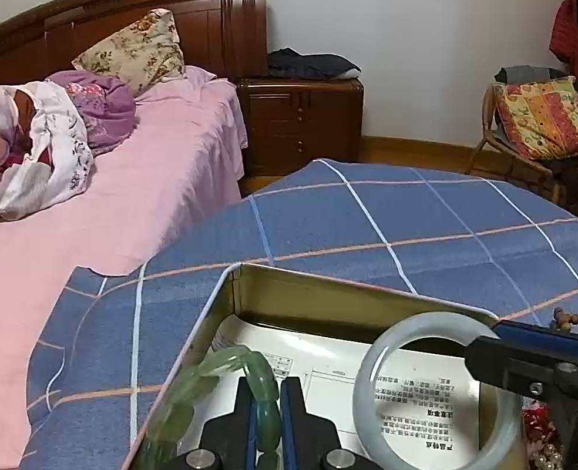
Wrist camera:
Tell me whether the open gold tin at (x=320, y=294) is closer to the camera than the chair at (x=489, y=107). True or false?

True

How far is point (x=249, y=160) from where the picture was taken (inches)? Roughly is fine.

64 in

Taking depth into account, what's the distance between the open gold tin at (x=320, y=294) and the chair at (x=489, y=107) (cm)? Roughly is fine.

142 cm

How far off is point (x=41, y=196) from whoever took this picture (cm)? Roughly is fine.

62 cm

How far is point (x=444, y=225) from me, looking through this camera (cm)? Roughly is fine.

30 cm

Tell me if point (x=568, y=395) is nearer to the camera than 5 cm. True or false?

False

